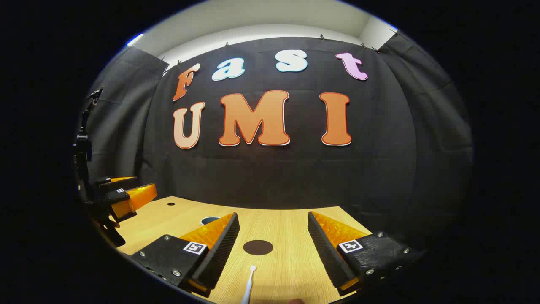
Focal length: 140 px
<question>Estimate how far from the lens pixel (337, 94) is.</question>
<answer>It's about 55.5cm away.</answer>
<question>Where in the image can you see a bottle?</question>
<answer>I'd need a view that shows the bottle, and this one doesn't.</answer>
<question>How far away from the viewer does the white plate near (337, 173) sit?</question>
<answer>The camera can't see the white plate from here.</answer>
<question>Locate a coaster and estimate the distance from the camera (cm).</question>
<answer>(257, 247), 30.9cm</answer>
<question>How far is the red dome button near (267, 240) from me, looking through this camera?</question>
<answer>I can't see the red dome button here.</answer>
